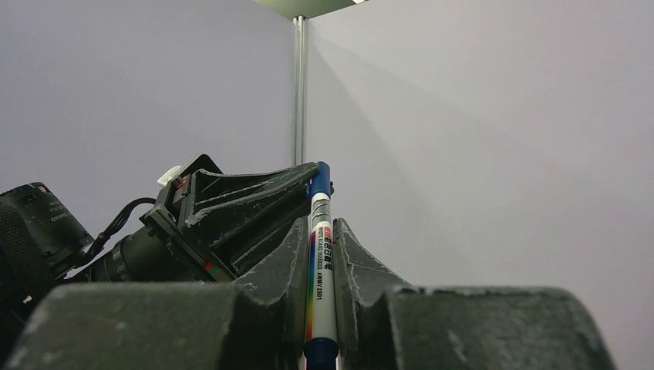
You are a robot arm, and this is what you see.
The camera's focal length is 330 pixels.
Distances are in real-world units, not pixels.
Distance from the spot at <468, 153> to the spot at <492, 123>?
About 7.5 cm
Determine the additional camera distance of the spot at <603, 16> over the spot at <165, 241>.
About 37.5 cm
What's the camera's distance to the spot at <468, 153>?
About 70.6 cm
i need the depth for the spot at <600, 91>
About 57.0 cm
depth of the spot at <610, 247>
About 57.1 cm
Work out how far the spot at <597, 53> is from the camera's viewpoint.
About 57.2 cm
